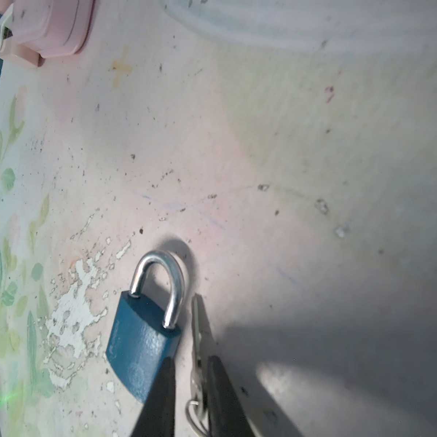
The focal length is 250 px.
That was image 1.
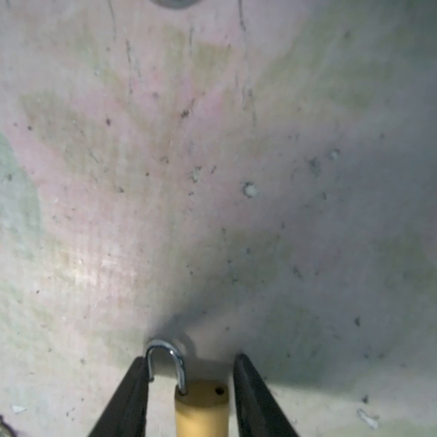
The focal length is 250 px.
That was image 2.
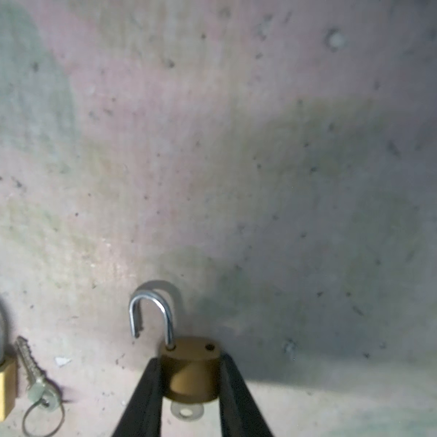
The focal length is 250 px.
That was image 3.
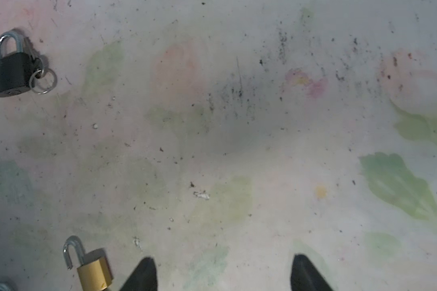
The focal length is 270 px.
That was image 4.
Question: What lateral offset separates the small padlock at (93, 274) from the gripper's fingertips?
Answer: 9.1cm to the left

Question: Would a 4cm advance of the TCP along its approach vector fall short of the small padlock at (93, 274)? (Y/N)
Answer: Y

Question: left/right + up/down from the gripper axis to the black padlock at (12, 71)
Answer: 16.8cm to the left, 1.7cm up

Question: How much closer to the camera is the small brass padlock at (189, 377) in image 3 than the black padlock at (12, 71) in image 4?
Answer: 13.7cm

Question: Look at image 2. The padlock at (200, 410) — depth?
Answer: Approximately 9.2cm

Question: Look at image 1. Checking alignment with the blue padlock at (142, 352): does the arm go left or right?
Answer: Left

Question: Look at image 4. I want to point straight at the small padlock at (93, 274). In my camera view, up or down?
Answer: Down

